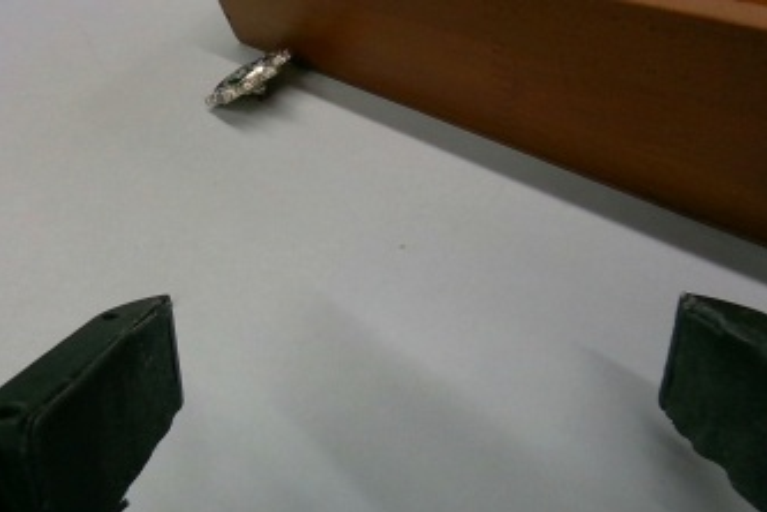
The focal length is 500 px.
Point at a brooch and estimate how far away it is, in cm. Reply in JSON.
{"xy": [247, 77], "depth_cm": 17.7}
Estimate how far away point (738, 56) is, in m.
0.092
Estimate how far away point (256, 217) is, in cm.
15.8
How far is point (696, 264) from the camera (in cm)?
12.0
